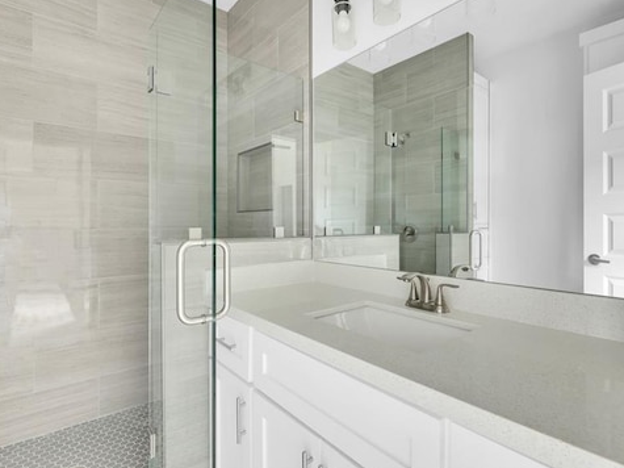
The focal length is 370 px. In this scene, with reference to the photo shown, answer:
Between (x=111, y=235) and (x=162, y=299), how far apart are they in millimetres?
903

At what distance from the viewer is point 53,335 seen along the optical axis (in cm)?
201

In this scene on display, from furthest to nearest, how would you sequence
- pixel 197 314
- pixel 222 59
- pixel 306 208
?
pixel 222 59 → pixel 306 208 → pixel 197 314

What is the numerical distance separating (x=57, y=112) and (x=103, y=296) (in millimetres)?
1032

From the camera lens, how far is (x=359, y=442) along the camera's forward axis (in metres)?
0.82

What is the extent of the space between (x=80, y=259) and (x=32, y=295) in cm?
27

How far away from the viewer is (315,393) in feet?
3.07

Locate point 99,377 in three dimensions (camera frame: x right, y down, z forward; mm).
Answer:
(-1194, 806, 2136)

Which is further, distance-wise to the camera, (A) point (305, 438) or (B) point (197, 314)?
(B) point (197, 314)

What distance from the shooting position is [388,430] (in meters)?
0.76

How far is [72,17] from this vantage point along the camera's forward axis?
2.00 m

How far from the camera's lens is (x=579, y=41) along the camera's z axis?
98 cm

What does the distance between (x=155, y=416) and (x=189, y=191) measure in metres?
1.01

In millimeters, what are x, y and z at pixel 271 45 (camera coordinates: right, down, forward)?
(-249, -1169, 2246)

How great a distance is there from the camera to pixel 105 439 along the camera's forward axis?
1.98 m

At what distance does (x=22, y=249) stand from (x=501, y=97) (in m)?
2.28

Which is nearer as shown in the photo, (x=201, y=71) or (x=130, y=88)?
(x=201, y=71)

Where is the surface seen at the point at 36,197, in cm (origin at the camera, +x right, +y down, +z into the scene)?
(-142, -19, 193)

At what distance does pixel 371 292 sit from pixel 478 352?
0.73 metres

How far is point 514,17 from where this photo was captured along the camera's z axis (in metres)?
1.13

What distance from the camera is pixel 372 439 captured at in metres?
0.79

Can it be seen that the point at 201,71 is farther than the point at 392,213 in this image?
No

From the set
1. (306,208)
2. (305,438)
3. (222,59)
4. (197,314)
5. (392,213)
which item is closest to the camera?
(305,438)
